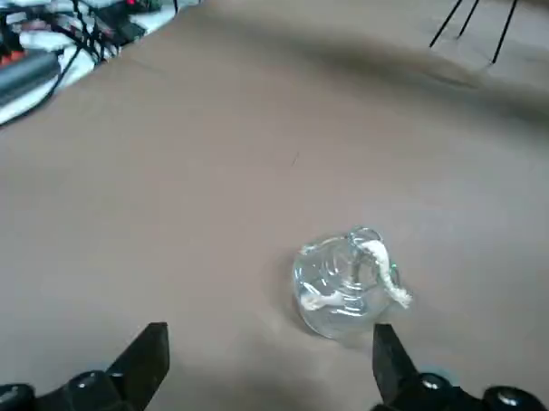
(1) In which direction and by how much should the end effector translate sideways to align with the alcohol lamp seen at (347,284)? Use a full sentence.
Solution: In the left-right direction, the alcohol lamp seen at (347,284) is displaced from the claw by 46 millimeters right.
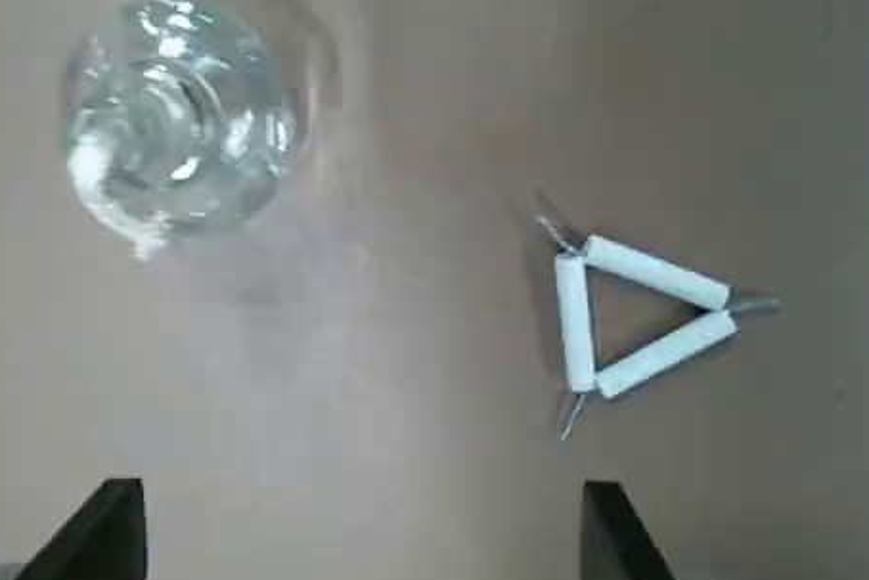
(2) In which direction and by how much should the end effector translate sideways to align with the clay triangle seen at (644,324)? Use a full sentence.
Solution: In the left-right direction, the clay triangle seen at (644,324) is displaced from the claw by 99 millimeters right.
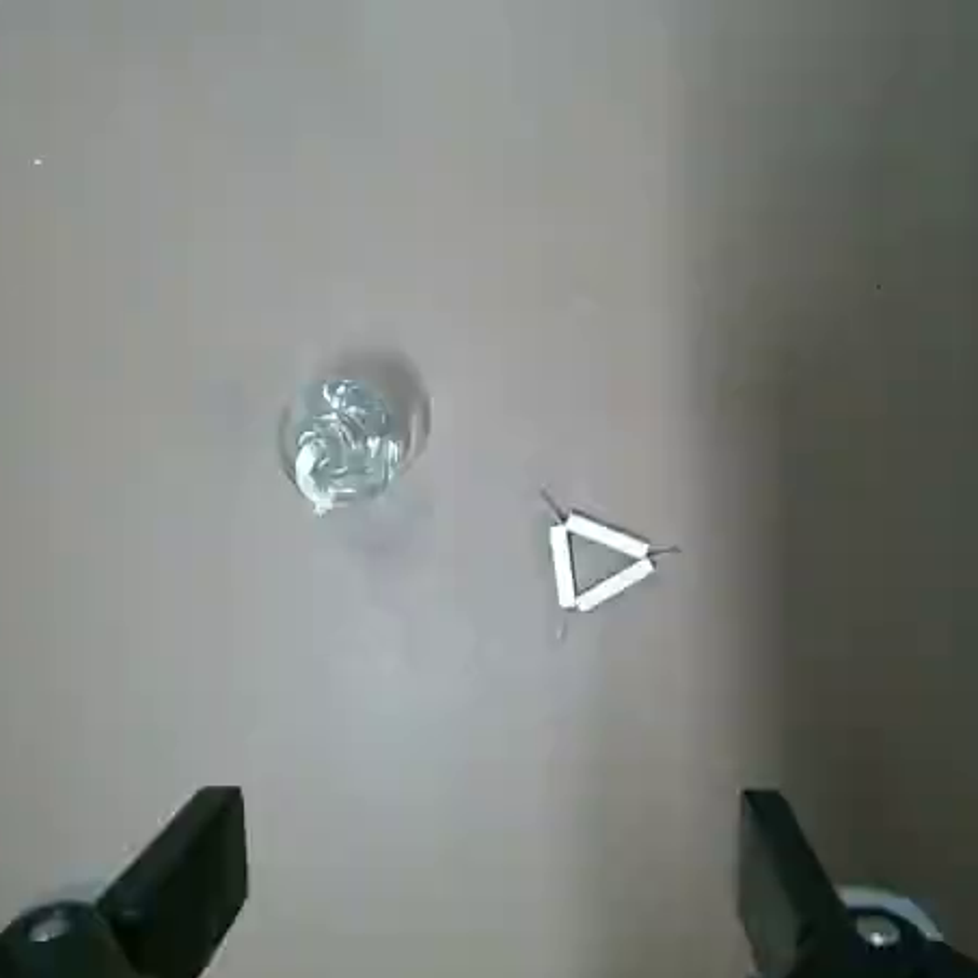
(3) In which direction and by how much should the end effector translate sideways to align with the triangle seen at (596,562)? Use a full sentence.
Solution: In the left-right direction, the triangle seen at (596,562) is displaced from the claw by 38 millimeters right.
